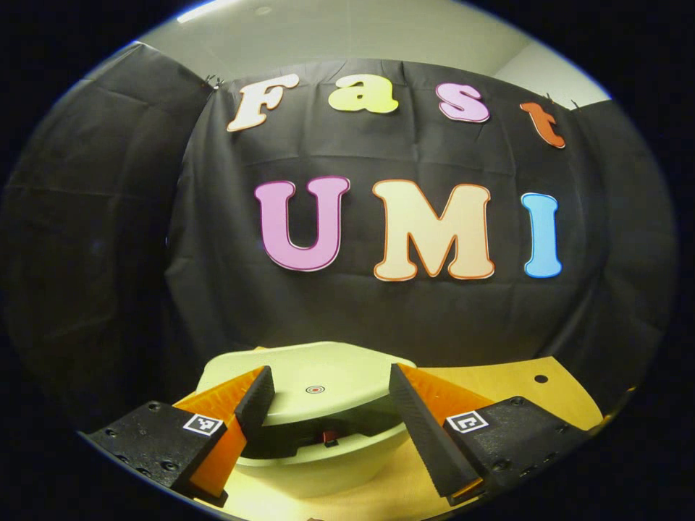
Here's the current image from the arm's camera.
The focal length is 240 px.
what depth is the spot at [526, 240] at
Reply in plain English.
In camera coordinates, the spot at [526, 240] has a depth of 529 mm.
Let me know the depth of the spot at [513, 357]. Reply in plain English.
The range from the camera to the spot at [513, 357] is 584 mm.
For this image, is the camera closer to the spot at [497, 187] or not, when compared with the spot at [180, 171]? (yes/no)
Yes.
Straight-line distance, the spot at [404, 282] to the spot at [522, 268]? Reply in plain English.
The vector from the spot at [404, 282] to the spot at [522, 268] has a length of 372 mm.
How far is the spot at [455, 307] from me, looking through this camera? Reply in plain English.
The spot at [455, 307] lies at roughly 596 mm from the camera.
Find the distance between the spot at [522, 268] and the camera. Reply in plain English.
Relative to the camera, the spot at [522, 268] sits at a depth of 540 mm.
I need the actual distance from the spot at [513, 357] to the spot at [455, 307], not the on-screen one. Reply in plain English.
The distance from the spot at [513, 357] to the spot at [455, 307] is 362 mm.
